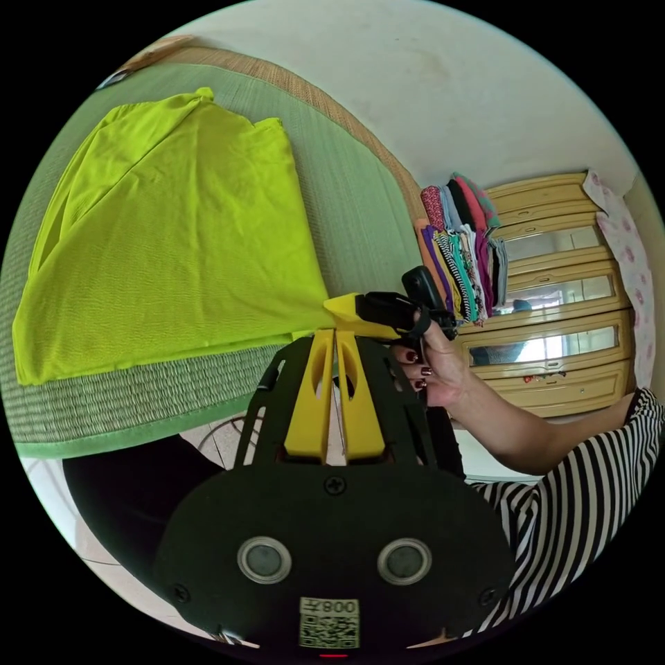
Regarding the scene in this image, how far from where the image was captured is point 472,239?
793mm

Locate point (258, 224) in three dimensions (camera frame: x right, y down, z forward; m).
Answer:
(-0.098, -0.140, 0.208)

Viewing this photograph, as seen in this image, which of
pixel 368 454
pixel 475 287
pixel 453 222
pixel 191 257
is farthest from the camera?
pixel 453 222

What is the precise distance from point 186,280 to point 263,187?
0.546 ft

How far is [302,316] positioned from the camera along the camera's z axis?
0.234 metres

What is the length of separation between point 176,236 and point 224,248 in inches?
2.27

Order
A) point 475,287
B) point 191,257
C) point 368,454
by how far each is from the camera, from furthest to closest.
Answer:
point 475,287 → point 191,257 → point 368,454

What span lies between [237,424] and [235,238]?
3.789 ft

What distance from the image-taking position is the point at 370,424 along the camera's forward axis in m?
0.071

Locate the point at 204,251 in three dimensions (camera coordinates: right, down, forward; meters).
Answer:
(-0.144, -0.093, 0.171)

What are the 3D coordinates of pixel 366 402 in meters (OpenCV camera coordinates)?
(0.012, 0.027, 0.079)

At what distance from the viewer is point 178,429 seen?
175 mm

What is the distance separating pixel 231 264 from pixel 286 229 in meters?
0.085

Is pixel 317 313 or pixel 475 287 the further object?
pixel 475 287

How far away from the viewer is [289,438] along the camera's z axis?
0.066m

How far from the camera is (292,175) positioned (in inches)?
9.31

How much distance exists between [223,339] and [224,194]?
7.28 inches

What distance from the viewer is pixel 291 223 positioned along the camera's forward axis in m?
0.228

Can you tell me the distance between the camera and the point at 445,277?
87.7 centimetres

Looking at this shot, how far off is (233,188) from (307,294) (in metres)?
0.180

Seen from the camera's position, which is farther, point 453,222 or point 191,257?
point 453,222

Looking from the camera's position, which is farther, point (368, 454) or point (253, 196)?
point (253, 196)

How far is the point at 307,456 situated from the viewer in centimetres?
6.2
